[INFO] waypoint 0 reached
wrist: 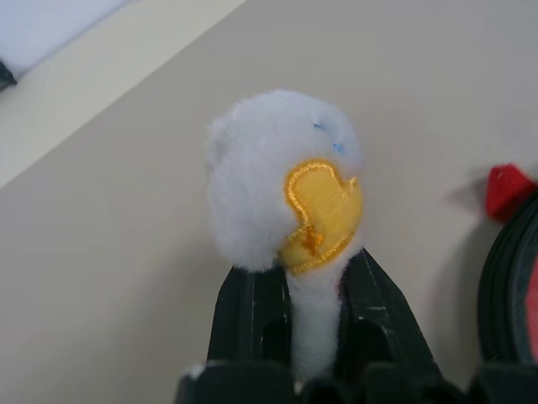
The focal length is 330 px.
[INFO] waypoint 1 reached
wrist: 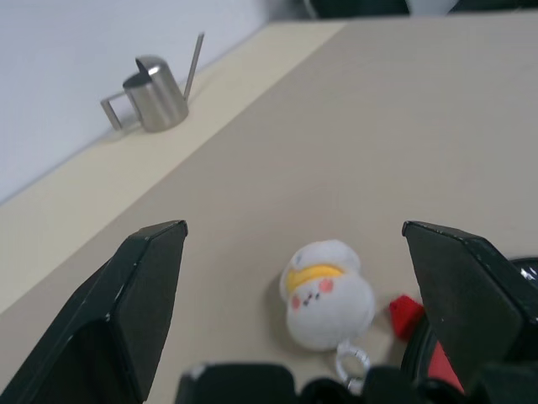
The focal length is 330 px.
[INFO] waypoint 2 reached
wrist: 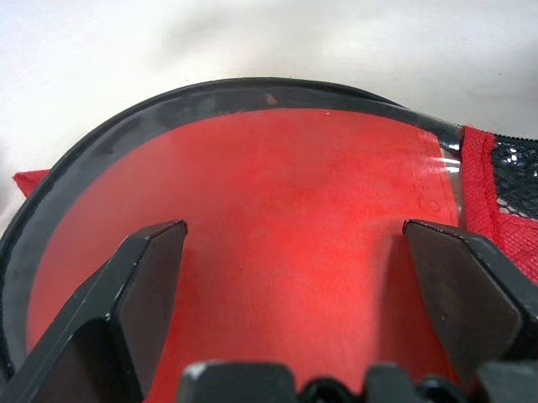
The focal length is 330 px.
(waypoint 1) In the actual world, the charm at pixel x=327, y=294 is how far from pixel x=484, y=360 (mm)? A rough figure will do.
137 mm
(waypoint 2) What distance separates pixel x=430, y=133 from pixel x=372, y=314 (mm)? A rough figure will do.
74 mm
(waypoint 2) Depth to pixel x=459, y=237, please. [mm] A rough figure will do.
77 mm
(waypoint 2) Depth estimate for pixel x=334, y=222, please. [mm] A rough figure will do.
113 mm
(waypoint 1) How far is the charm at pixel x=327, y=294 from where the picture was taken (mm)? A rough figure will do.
201 mm
